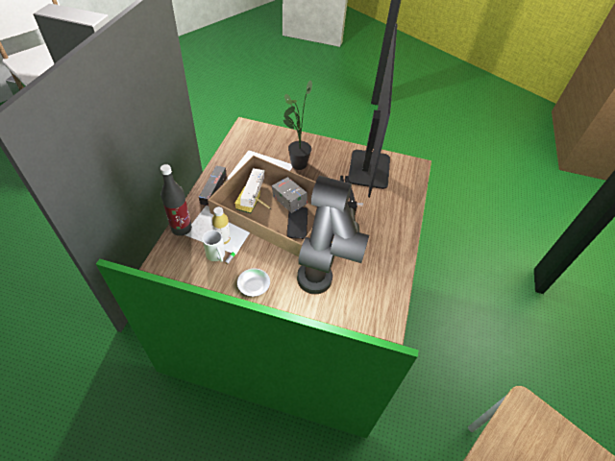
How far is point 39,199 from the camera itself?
1.30 m

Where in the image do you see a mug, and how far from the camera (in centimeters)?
[213,250], 147.1 centimeters

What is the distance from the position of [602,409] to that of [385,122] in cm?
162.5

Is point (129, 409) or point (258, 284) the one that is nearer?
point (258, 284)

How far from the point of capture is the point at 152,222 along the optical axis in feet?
6.61

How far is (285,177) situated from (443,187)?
4.394 feet

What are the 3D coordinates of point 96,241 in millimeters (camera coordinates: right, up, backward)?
(-796, -42, -1633)

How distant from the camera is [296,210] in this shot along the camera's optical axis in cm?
167.8

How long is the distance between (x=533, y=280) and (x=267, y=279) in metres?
1.58

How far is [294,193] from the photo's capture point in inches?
64.94

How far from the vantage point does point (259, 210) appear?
5.508 ft

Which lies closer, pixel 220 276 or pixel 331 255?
pixel 331 255

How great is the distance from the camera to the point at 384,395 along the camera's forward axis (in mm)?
1374

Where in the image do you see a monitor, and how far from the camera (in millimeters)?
[356, 158], 1892 millimeters

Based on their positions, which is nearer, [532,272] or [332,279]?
[332,279]

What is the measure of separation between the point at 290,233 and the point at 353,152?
0.55 meters

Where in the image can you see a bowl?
(254,281)

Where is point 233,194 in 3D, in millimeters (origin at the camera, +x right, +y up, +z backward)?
(-293, 144, -1726)

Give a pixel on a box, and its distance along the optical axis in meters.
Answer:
[252, 187], 1.647 meters

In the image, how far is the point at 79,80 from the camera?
1339 mm

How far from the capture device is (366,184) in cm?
179.3
